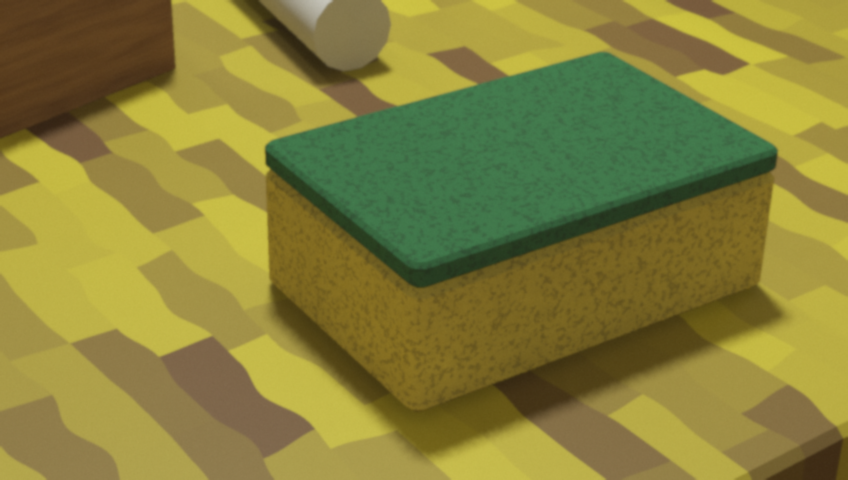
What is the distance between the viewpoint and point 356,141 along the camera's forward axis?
37.5cm

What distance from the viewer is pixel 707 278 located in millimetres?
381

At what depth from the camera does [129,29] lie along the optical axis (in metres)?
0.475

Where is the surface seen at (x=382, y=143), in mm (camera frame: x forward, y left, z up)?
(374, 9, 22)

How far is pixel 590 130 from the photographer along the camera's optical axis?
382mm

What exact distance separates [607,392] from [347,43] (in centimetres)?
17.1

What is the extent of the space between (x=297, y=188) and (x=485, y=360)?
2.20 inches

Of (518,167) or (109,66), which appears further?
(109,66)

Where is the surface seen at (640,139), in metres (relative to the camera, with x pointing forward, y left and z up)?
(0.378, -0.049, 0.023)

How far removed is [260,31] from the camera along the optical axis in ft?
1.705

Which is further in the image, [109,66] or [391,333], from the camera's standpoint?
[109,66]

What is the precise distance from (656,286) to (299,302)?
0.263 ft

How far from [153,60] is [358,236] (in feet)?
0.535

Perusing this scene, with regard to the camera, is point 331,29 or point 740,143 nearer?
point 740,143

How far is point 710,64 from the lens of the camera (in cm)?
50.4

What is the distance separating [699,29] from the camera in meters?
0.527

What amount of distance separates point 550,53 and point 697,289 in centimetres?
14.7

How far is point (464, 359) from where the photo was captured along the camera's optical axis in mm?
348

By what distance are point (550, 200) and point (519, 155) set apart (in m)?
0.021

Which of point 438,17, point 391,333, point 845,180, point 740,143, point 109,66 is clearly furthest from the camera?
point 438,17

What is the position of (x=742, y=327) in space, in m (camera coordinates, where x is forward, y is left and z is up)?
(0.380, -0.072, -0.020)

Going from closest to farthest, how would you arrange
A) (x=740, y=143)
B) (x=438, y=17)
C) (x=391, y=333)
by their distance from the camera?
(x=391, y=333), (x=740, y=143), (x=438, y=17)

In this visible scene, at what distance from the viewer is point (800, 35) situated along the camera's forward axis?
52.4 centimetres
